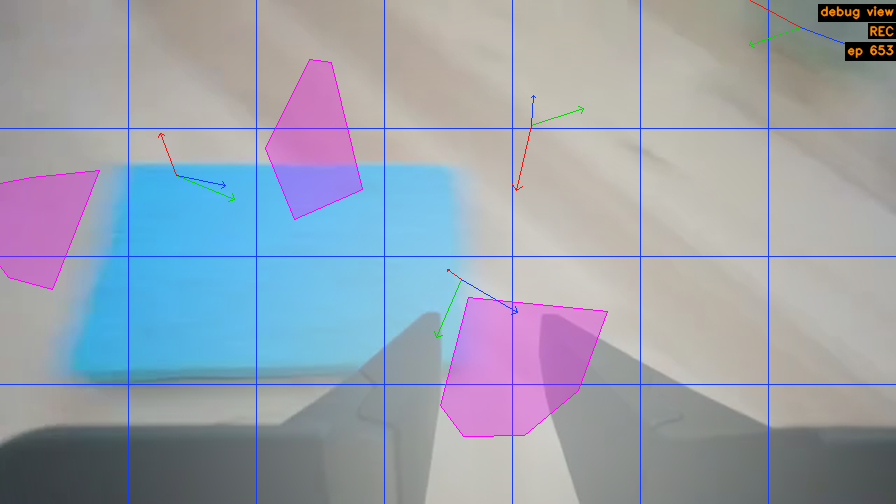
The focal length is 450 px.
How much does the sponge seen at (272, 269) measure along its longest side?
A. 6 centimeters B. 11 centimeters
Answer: B.
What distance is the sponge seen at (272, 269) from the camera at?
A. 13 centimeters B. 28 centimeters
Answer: A.
